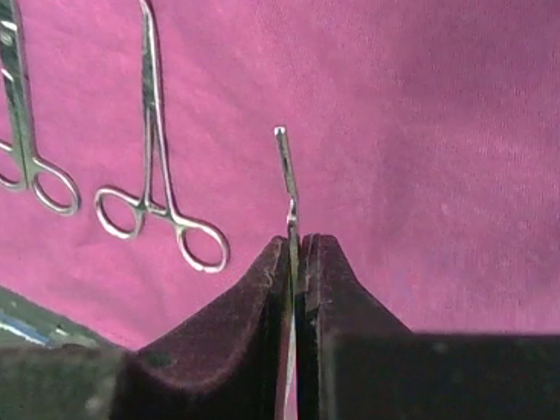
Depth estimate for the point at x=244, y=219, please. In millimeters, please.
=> 237mm
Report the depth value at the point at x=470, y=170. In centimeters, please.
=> 17.9cm
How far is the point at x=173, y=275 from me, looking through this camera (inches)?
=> 11.1in
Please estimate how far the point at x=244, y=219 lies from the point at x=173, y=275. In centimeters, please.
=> 6.2cm
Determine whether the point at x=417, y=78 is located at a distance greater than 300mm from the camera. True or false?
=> False
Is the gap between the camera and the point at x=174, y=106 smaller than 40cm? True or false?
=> True
